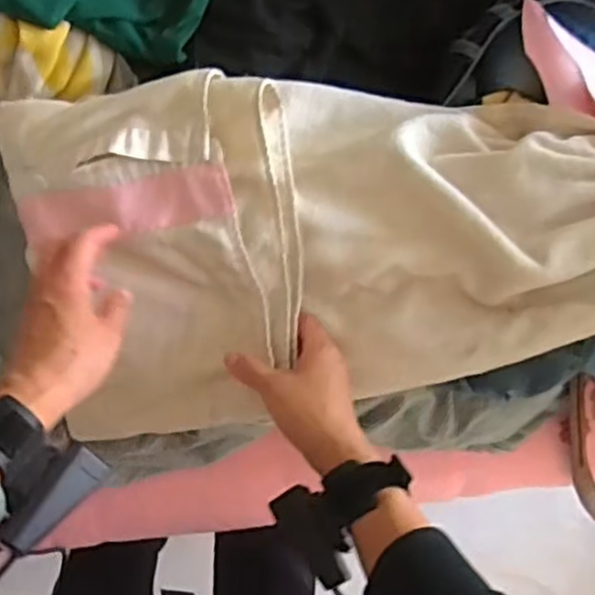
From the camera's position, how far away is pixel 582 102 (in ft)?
1.939

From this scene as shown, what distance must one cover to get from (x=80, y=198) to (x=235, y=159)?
122mm

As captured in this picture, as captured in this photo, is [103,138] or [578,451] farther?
[578,451]

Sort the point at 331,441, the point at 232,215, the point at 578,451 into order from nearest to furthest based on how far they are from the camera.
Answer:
the point at 331,441 → the point at 232,215 → the point at 578,451

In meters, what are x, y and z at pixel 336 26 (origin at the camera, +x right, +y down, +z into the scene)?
(0.032, -0.231, 0.616)

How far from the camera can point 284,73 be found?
59.4 cm

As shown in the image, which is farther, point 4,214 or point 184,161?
point 4,214

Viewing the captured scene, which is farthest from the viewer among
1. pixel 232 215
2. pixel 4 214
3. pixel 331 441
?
pixel 4 214

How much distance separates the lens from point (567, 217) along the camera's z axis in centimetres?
55.8

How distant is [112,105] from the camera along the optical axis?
538 millimetres

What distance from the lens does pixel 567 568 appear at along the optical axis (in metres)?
1.270

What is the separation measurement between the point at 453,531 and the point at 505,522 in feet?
0.297

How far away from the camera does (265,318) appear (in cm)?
56.1

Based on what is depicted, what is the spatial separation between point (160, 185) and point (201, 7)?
16.0 cm

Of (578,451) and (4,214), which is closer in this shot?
(4,214)

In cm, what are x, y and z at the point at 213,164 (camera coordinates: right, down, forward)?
(-6.3, -9.9, 53.5)

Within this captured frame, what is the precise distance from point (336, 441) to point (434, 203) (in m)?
0.192

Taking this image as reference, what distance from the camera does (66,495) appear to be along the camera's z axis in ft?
1.427

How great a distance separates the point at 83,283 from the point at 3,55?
22.0 centimetres

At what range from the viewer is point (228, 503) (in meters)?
0.743

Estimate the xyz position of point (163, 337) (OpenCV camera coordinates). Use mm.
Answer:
(-109, 32, 586)

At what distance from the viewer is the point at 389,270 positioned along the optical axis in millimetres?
572

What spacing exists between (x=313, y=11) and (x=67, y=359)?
36.1 cm
